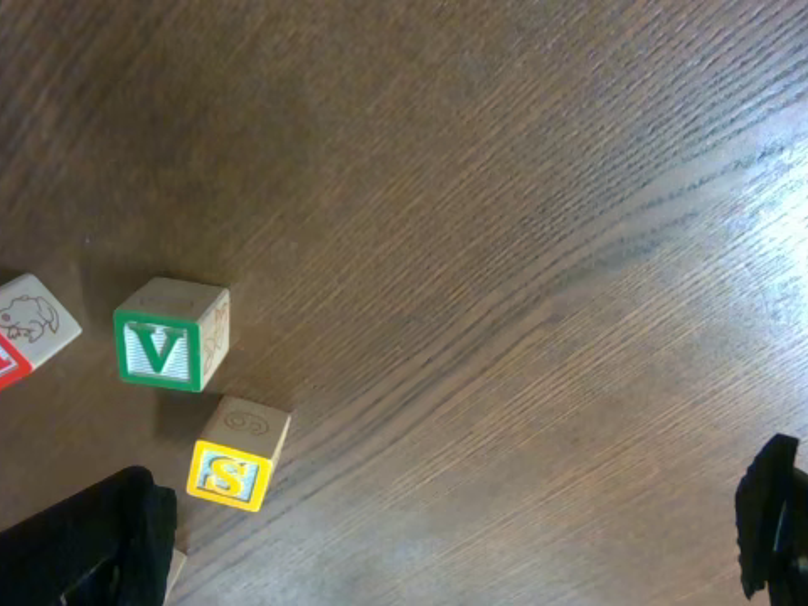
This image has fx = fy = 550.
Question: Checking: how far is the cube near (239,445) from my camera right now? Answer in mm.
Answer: 214

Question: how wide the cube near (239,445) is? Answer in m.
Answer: 0.031

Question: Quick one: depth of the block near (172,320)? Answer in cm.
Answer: 18.7

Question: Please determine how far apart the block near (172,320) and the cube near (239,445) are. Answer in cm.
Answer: 5.8

